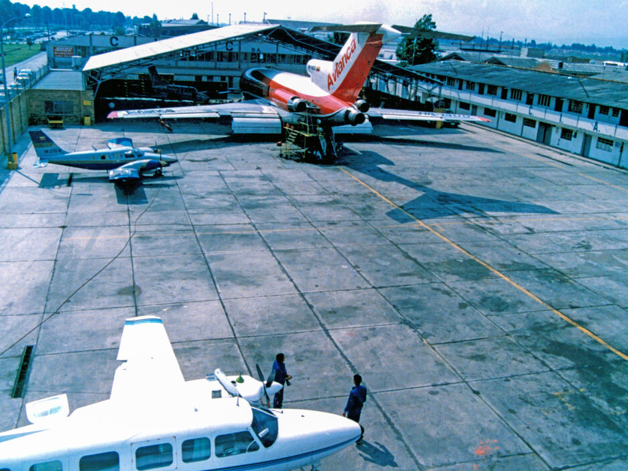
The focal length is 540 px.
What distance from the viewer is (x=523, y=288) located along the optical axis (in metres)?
22.7

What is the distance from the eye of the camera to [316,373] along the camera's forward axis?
16.0 m

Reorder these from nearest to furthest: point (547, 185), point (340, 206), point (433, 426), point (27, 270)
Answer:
1. point (433, 426)
2. point (27, 270)
3. point (340, 206)
4. point (547, 185)

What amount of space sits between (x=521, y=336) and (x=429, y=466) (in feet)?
25.9

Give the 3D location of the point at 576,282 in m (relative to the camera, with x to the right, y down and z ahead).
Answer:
(11.50, 2.07, 23.53)

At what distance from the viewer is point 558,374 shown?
55.5 ft

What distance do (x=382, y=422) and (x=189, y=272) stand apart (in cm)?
1113

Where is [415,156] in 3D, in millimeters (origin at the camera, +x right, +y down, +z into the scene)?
(8602, -6693, 45247)

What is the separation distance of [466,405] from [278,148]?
3373cm

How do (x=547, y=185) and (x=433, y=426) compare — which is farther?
(x=547, y=185)

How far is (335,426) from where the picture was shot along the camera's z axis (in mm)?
11551

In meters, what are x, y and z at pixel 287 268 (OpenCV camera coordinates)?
(-1.15, 1.44, 23.07)

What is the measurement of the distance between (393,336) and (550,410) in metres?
5.32

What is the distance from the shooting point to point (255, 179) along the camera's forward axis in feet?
117

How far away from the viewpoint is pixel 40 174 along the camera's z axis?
112 ft

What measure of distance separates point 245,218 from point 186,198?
4.82 m

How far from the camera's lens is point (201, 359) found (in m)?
16.4

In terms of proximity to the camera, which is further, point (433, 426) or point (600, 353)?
point (600, 353)

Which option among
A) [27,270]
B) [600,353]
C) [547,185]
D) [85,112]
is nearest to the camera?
[600,353]

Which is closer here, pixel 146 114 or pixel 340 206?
pixel 340 206

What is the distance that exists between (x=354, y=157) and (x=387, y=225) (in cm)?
1565

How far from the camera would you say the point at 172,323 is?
720 inches

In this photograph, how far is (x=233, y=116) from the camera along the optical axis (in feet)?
159
